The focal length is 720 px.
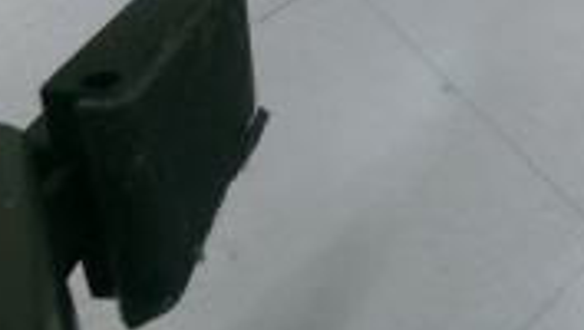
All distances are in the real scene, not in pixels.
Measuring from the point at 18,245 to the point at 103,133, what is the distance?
0.015 metres

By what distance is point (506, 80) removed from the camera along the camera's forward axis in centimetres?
16.4

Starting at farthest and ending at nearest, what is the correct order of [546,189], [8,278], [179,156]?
[546,189] > [179,156] > [8,278]

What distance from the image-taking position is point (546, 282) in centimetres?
14.5

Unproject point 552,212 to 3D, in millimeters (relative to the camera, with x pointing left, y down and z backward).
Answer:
(-56, 11, -151)

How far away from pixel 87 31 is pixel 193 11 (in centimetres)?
9.2

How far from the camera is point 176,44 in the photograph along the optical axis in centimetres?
8.8

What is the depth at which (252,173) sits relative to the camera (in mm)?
161

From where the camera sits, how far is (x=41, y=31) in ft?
0.588

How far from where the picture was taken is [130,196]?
0.270 ft

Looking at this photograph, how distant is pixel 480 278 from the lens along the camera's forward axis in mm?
147

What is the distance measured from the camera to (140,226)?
84 millimetres

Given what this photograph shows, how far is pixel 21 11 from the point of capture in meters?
0.182

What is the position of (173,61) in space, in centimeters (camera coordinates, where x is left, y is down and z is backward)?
(1.3, -1.2, -8.7)

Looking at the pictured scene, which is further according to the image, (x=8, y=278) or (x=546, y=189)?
(x=546, y=189)

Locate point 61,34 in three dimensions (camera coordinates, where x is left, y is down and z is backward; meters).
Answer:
(0.053, -0.031, -0.178)

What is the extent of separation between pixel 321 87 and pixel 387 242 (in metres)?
0.040

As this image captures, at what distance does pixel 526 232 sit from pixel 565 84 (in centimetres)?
3.9

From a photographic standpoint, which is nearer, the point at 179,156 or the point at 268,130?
the point at 179,156

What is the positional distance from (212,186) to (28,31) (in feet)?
0.324

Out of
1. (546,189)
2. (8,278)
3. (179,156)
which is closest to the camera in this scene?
(8,278)

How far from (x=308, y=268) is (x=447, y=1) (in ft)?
0.243
